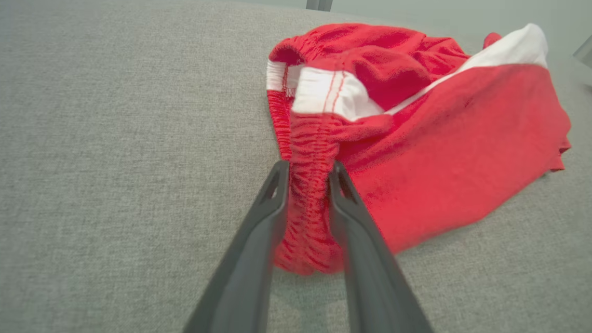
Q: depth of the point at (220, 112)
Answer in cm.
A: 17.5 cm
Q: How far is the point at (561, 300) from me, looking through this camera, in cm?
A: 14.4 cm
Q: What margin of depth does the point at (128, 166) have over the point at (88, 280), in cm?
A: 3.1 cm
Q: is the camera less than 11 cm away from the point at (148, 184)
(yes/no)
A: no
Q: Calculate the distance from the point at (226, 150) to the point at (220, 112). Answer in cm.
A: 3.3 cm
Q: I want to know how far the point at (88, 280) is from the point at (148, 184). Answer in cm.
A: 5.0 cm
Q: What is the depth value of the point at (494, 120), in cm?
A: 16.6 cm
